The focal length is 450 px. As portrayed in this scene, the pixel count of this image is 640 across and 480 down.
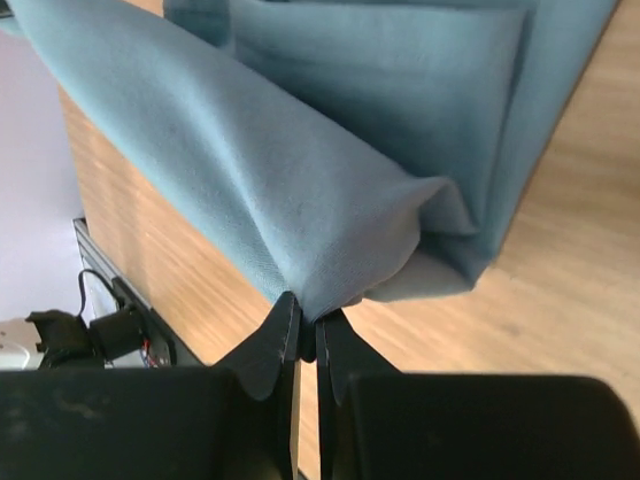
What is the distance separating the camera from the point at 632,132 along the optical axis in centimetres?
14.3

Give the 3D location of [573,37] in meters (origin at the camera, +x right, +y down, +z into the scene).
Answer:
(0.082, -0.066, 0.146)

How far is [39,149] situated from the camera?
2.411 ft

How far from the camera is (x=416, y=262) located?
198mm

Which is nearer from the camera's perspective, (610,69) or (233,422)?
(233,422)

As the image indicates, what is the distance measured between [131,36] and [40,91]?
644mm

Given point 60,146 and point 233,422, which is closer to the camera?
point 233,422

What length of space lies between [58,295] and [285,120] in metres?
0.855

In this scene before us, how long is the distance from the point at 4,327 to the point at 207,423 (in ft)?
1.928

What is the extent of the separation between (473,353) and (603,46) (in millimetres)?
137

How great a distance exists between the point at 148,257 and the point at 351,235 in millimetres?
474

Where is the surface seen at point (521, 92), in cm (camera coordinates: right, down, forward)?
(7.2, -5.3, 16.2)

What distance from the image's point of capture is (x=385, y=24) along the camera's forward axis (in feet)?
0.594

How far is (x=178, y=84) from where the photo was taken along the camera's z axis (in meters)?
0.179

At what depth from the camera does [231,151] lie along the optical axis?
0.161 m

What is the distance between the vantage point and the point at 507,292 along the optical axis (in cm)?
19.2

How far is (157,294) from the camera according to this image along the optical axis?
0.568 metres

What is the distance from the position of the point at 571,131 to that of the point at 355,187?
3.08 inches

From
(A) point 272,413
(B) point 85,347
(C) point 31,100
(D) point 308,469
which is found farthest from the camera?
(C) point 31,100

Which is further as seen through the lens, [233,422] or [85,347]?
[85,347]

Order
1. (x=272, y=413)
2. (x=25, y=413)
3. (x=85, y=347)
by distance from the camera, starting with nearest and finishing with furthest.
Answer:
(x=25, y=413) < (x=272, y=413) < (x=85, y=347)

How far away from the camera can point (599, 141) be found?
151mm

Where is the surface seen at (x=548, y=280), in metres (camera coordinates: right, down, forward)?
(0.090, 0.016, 0.177)
